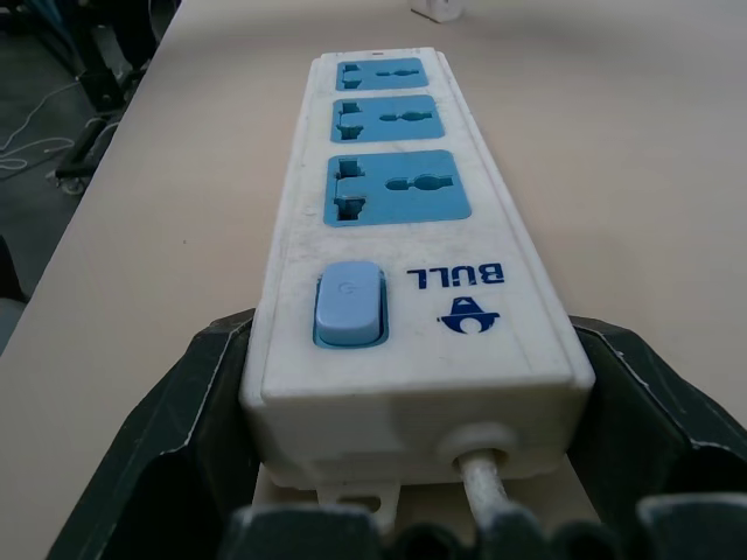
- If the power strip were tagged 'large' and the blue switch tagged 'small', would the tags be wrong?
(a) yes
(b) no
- (b)
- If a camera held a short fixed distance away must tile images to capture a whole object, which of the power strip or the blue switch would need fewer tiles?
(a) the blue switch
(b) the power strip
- (a)
